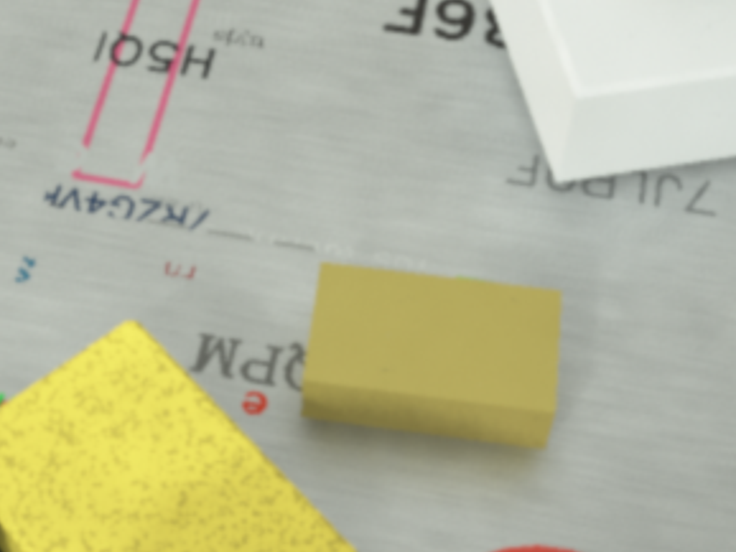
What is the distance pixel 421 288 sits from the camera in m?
0.482

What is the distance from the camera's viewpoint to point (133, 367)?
0.446 meters

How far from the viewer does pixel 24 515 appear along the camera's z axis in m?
0.420

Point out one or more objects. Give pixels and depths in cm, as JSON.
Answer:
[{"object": "sponge", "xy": [161, 540], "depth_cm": 41.9}]

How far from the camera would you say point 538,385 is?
466mm

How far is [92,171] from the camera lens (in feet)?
1.722

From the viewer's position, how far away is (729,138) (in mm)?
530

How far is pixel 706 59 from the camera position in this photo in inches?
19.86

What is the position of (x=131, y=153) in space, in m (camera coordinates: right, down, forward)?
(-0.075, -0.039, 0.530)

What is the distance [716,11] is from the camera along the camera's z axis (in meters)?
0.515

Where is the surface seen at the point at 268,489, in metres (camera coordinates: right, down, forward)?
(-0.025, 0.054, 0.428)
